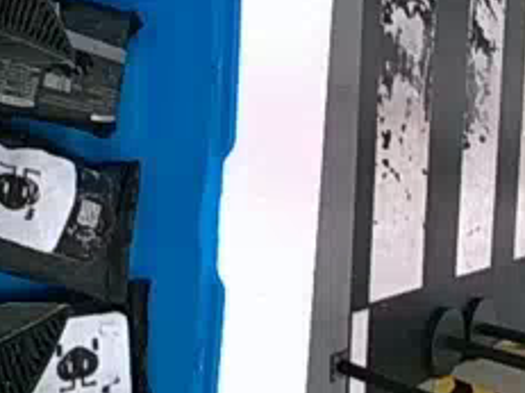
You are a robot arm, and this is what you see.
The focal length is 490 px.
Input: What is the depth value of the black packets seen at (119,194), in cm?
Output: 30.1
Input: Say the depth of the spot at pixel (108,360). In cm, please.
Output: 30.4
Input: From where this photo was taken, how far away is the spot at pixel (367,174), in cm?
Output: 184.6
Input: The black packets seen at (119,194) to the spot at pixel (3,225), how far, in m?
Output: 0.071
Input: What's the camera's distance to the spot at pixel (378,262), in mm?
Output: 1946
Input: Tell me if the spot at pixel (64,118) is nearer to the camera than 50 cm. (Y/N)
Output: Y
